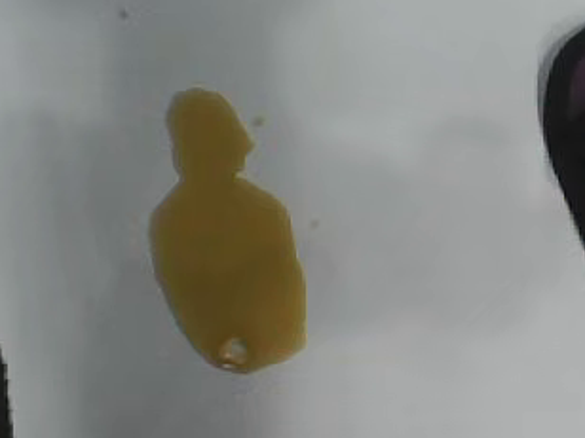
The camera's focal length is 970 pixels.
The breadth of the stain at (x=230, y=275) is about 4.4 centimeters.
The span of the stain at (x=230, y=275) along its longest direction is 8.7 centimeters.
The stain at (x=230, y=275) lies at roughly 28.8 centimeters from the camera.
